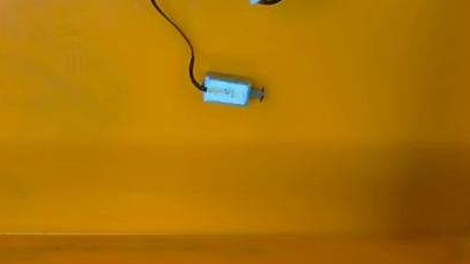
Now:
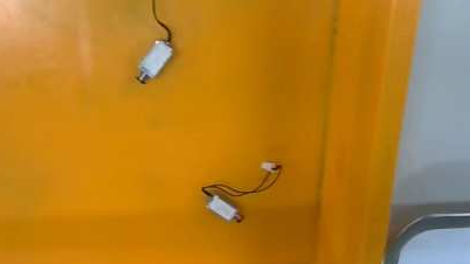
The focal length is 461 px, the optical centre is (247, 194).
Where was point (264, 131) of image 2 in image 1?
[440, 35]
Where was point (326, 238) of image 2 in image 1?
out of view
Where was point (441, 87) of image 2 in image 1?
out of view
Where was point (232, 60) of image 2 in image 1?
out of view
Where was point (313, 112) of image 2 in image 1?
out of view
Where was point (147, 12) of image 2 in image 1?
out of view
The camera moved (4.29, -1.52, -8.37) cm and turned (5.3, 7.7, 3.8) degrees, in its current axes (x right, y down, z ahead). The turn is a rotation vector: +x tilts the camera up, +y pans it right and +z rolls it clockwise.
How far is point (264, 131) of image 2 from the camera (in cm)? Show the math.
In image 1: (440, 35)
Lens distortion: small
With the camera's turn undone = (440, 35) rotated by (-5.3, -7.7, -3.8) degrees = (358, 78)
Parallax in x = 358 - 264 = 94 px
Pixels from centre = 358 - 247 = 111 px
Depth = (focal length * move right - pixels from centre * move ahead) / parallax = (461 * 4.29 - 111 * (-8.37)) / 94 = (1977.69 - (-929.07)) / 94 = 2906.76 / 94 = 30.9 cm
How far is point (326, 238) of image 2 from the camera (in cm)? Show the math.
In image 1: out of view, so can't triangulate
Depth by eye ~ 32.7 cm
